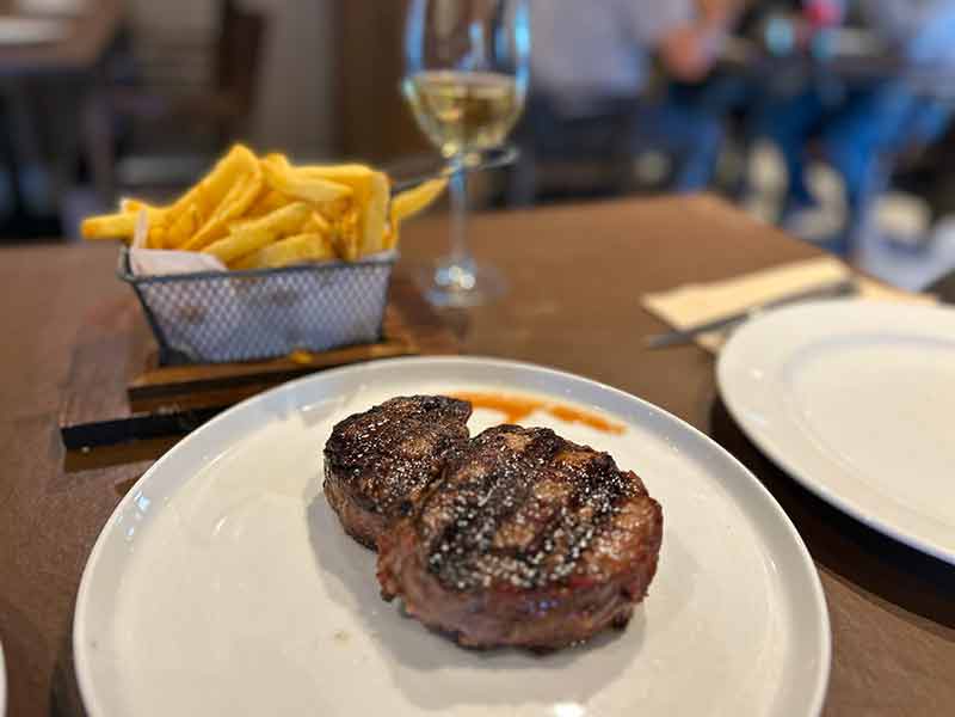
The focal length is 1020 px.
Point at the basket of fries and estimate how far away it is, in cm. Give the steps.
Location: (265, 257)
Edge pixels: (122, 279), (441, 192)
Size in pixels = sqrt((441 - 122)**2 + (279 - 192)**2) = 331 px
Real size ~ 13.8 cm
Distance from the camera = focal length * real size / size in pixels = 1020 * 13.8 / 331 = 42.5 cm
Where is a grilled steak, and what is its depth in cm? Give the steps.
Location: (524, 543)
Edge pixels: (379, 567), (660, 521)
Size in pixels = sqrt((660 - 379)**2 + (567 - 521)**2) = 285 px
Real size ~ 8.9 cm
Distance from the camera = focal length * real size / size in pixels = 1020 * 8.9 / 285 = 31.9 cm
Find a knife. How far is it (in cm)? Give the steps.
Location: (752, 312)
Edge pixels: (647, 345), (855, 281)
Size in pixels = sqrt((855 - 647)**2 + (345 - 281)**2) = 218 px
Real size ~ 10.9 cm
Distance from the camera = focal length * real size / size in pixels = 1020 * 10.9 / 218 = 51.0 cm
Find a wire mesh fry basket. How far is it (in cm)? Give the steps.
Location: (263, 310)
Edge pixels: (146, 317), (384, 302)
Size in pixels = sqrt((384 - 146)**2 + (317 - 302)**2) = 238 px
Real size ~ 10.1 cm
Distance from the camera = focal length * real size / size in pixels = 1020 * 10.1 / 238 = 43.3 cm
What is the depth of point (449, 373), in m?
0.426
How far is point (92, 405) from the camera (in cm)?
40.9
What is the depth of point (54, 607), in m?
0.336
